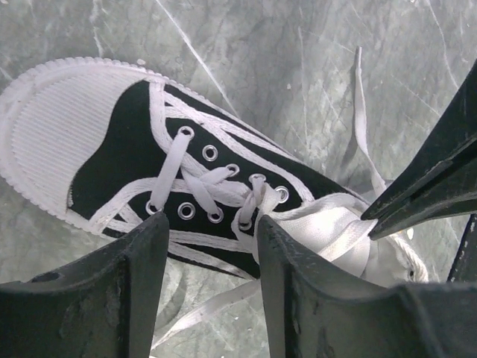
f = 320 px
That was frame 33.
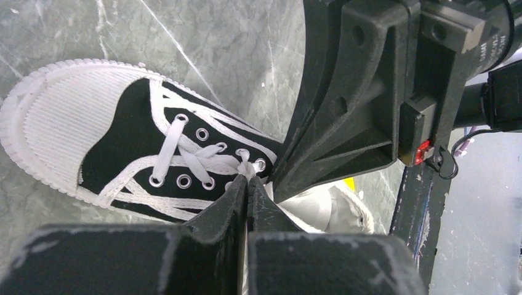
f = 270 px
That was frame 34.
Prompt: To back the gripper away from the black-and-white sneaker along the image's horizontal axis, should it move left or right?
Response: right

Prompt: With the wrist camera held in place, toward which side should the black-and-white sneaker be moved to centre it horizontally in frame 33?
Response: right

